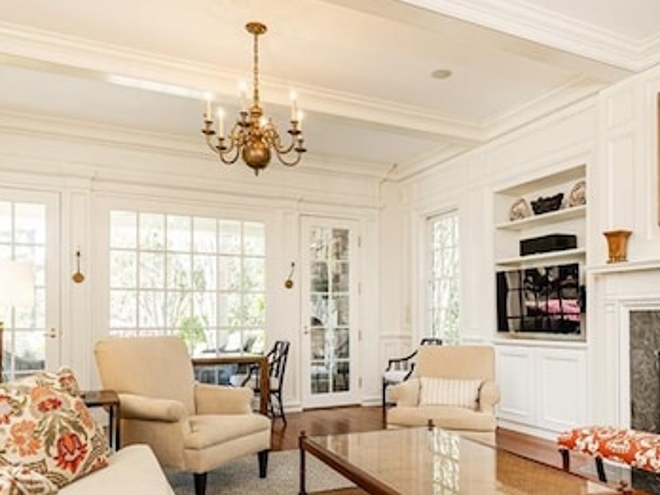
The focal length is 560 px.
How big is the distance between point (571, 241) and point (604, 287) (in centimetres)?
79

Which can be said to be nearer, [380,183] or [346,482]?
[346,482]

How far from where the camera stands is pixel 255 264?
6.28 metres

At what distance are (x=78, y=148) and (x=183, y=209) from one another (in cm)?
108

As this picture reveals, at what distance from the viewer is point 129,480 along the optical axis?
2.14 meters

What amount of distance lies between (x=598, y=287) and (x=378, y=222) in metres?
3.20

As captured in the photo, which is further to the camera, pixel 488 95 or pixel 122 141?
pixel 122 141

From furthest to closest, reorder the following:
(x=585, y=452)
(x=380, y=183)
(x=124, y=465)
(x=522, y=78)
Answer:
1. (x=380, y=183)
2. (x=522, y=78)
3. (x=585, y=452)
4. (x=124, y=465)

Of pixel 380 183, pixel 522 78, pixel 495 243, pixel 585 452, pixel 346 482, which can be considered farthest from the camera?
pixel 380 183

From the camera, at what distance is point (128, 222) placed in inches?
229

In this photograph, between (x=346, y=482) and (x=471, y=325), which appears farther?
(x=471, y=325)

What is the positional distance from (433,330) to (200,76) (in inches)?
143

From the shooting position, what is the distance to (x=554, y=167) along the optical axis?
4.60 m

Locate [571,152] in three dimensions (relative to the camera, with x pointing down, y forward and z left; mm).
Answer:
(-739, 4433, -1924)

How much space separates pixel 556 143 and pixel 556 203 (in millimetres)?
538

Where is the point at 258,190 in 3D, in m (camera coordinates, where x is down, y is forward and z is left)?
(-0.60, 6.31, 0.76)

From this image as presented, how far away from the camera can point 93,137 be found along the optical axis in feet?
18.6

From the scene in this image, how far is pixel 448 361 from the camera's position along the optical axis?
4.24 metres

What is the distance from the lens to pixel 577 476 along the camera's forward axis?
78.8 inches

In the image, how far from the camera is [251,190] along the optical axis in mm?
6284

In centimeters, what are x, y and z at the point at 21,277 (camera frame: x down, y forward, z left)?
(19, 329, 173)

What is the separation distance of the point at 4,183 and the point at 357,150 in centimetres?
339

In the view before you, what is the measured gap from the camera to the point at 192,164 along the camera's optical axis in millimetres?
6084
